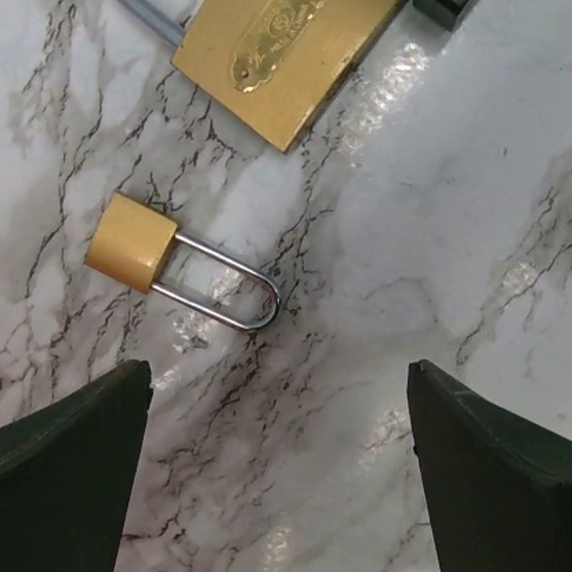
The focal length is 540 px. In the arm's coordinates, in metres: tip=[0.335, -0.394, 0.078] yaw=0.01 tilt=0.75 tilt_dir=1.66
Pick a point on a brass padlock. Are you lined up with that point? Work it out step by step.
Brass padlock: at (133, 241)
Spot straight below the gripper: (296, 332)
Error right in the image ≈ -0.057 m
Error up in the image ≈ 0.036 m
Image right, in the arm's axes = (cos(yaw), sin(yaw)) = (cos(0.01), sin(0.01)) = (1.000, 0.010)
Image up, in the arm's axes = (-sin(yaw), cos(yaw)) = (-0.010, 1.000)
Move = error right × image right + error up × image up = -0.057 × (1.000, 0.010) + 0.036 × (-0.010, 1.000) = (-0.057, 0.035) m
New position = tip + move = (0.335, -0.394) + (-0.057, 0.035) = (0.278, -0.359) m
Distance to move = √((-0.057)² + 0.035²) = 0.067 m
Lined up (within 0.02 m)? 0.067 ≥ 0.02, so no
